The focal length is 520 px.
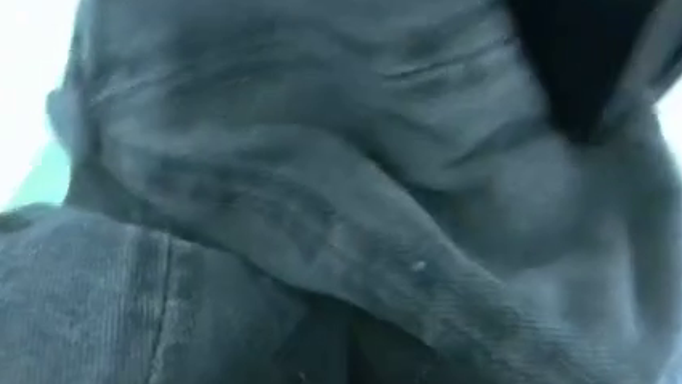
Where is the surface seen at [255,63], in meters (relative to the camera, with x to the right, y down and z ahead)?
(-0.022, -0.033, 0.134)

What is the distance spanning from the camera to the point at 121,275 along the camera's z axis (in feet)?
0.342

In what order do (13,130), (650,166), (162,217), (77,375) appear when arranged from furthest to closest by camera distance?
1. (13,130)
2. (650,166)
3. (162,217)
4. (77,375)

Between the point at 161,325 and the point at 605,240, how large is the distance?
10.8 centimetres

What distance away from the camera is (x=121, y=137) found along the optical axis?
12.3 cm

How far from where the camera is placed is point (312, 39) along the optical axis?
0.138 meters

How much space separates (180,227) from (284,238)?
2.5 centimetres

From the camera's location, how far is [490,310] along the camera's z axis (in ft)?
0.346

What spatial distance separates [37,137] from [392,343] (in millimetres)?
145

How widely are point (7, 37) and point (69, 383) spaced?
5.37 inches

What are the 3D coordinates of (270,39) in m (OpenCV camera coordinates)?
(-0.019, -0.039, 0.137)

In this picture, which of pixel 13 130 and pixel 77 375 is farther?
pixel 13 130

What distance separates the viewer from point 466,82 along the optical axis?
13.6cm

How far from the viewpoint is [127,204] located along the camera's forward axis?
0.383 feet

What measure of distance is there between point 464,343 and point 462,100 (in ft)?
0.202

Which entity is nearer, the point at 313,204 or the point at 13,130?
the point at 313,204

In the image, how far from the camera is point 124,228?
4.37 inches

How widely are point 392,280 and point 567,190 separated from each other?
0.057 metres

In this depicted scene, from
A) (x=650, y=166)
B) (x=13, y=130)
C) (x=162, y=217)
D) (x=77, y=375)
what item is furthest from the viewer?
(x=13, y=130)

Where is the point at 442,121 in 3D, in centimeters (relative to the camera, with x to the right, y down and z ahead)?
(2.5, -1.7, 13.3)

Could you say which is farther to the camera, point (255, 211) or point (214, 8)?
point (214, 8)

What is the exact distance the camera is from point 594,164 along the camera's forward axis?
13.8cm

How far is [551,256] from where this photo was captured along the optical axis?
0.127 m
